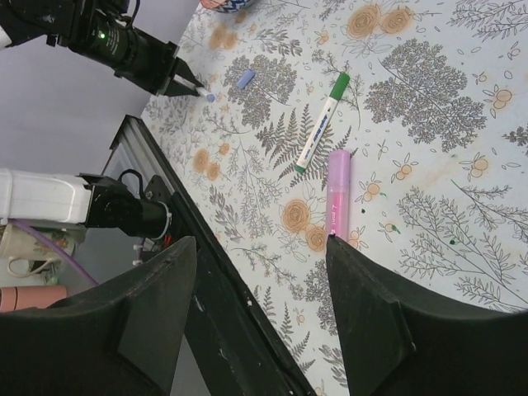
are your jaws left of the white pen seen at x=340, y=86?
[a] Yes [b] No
[a] Yes

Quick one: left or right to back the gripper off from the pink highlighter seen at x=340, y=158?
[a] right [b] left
[b] left

